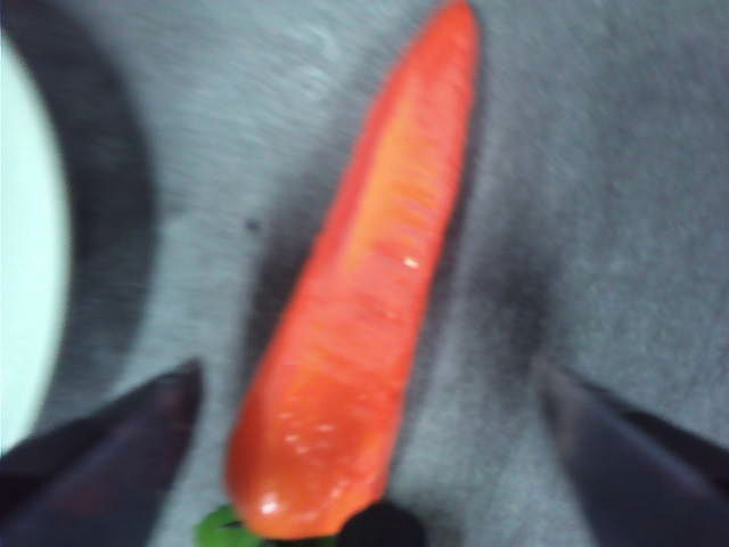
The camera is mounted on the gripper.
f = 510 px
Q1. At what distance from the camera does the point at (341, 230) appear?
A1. 12.5 centimetres

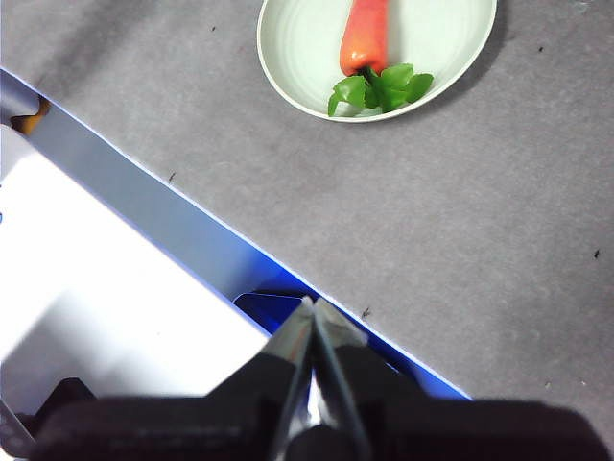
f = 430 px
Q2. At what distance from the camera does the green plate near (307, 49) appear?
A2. 39.7 centimetres

